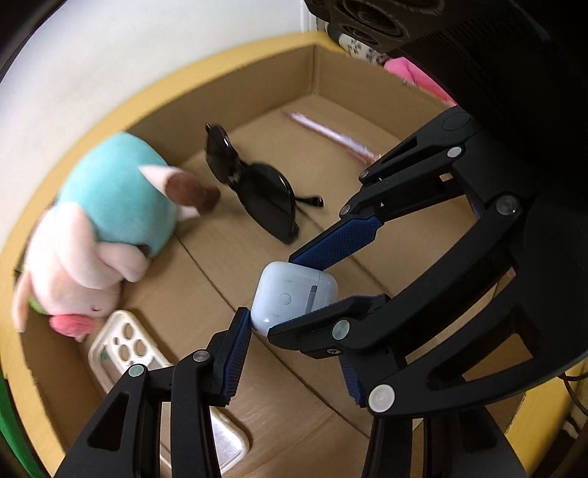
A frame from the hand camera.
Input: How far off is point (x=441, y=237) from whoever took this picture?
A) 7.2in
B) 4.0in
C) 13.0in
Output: A
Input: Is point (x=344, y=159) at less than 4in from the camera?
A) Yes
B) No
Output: B
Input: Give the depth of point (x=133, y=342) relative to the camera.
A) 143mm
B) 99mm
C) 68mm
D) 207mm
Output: A
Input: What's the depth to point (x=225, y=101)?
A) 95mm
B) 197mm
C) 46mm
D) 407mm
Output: B
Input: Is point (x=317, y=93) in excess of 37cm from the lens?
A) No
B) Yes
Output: A
